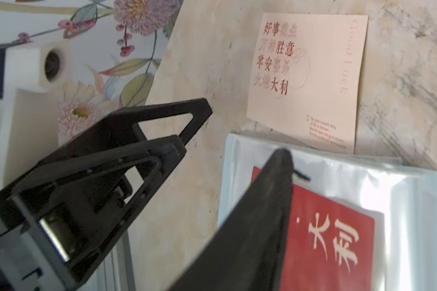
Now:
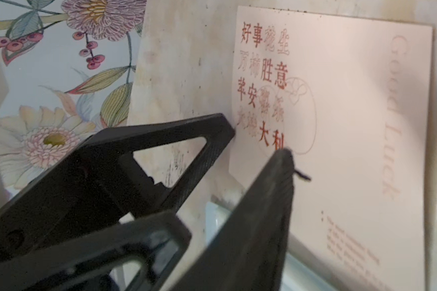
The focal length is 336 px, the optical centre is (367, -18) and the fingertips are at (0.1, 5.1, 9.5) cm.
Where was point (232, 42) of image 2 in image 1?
[256, 33]
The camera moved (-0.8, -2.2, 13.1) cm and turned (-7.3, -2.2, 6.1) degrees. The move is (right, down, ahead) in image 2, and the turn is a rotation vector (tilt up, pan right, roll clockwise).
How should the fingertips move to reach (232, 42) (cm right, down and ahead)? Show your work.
Same point in image 1: (256, 33)
Lens distortion: small
Without the rotation = (256, 33) rotated by (7.3, 2.2, -6.1) degrees = (275, 0)
Shift in x = 275 - 232 = 43 px
Pixels from centre = 275 - 367 = -92 px
Depth = (focal length * move right - pixels from centre * move ahead) / shift = (336 * (-0.8) - (-92) * 13.1) / 43 = (-268.8 - (-1205.2)) / 43 = 936.4 / 43 = 21.8 cm
Right of the camera ~ -8.8 cm
Down from the camera ~ 3.7 cm
Offset = (right, down, depth) - fingertips = (-8.8, 3.7, 21.8) - (0.1, 5.1, 9.5) = (-8.9, -1.4, 12.3) cm
Between the fingers? no
